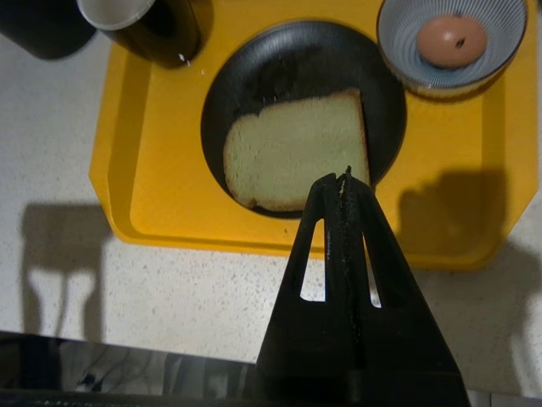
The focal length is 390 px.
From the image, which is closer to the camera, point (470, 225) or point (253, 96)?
point (470, 225)

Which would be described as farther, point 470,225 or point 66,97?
point 66,97

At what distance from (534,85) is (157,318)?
419mm

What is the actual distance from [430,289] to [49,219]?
0.436 meters

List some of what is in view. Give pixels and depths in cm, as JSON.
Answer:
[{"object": "egg", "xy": [450, 42], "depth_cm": 31.2}]

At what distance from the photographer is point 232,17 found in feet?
1.439

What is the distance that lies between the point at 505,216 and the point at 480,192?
3.6cm

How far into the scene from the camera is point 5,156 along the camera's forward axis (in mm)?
515

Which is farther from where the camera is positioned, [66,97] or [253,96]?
[66,97]

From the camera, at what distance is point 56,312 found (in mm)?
453

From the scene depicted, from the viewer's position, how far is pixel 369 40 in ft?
1.185

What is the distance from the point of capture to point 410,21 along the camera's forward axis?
0.339 m

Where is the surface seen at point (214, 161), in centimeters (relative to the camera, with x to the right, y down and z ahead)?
(-5.7, -4.3, 40.0)

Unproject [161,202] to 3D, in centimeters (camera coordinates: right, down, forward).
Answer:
(-11.9, -0.2, 43.0)

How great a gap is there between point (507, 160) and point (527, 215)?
0.058 m

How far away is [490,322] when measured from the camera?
31.5 centimetres

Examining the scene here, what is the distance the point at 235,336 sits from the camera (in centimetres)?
38.1

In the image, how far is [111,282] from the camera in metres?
0.436
